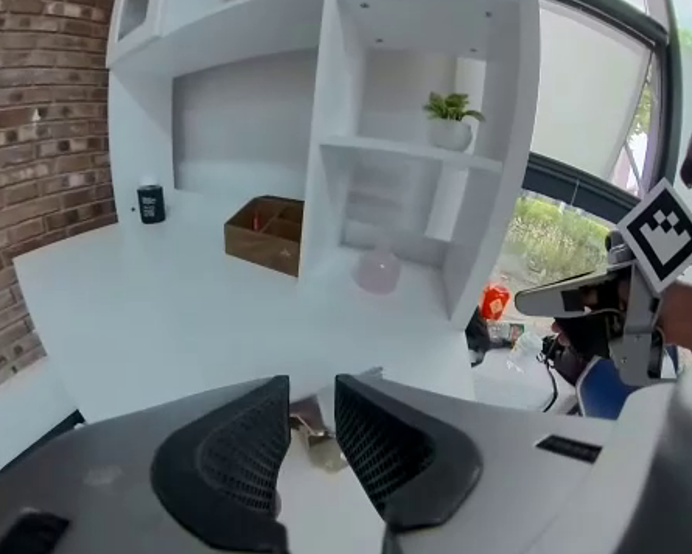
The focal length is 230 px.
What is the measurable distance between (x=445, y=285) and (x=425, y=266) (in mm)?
93

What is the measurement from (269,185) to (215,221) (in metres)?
0.207

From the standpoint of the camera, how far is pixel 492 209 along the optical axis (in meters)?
0.288

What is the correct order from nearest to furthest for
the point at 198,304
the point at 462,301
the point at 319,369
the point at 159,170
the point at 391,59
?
the point at 319,369, the point at 198,304, the point at 462,301, the point at 391,59, the point at 159,170

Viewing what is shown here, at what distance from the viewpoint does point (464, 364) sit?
29.9 cm

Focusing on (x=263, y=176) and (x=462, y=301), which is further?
(x=263, y=176)

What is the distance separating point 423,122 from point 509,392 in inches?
36.35

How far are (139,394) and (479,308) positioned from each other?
3.589 ft

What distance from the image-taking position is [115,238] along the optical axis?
445 millimetres

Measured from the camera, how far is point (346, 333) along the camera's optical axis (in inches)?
12.60

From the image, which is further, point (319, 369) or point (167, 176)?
point (167, 176)

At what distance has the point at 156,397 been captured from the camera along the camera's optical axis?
174 millimetres

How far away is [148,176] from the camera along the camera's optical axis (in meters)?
0.576

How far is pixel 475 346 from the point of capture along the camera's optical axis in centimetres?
83.0

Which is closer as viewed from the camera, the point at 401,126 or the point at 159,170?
the point at 401,126

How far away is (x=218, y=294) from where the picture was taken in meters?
0.343

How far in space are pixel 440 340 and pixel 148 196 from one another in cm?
81.4

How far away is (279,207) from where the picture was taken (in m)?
0.497

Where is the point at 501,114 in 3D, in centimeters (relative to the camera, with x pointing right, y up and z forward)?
(22.8, 22.2, 26.6)

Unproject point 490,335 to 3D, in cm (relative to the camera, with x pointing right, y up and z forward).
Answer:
(58.9, -23.8, 89.7)

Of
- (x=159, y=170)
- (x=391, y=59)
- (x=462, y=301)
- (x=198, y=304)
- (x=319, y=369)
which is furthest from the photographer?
(x=159, y=170)

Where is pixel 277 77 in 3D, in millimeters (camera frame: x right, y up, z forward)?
(-177, 574, 522)

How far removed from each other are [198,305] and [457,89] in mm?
707
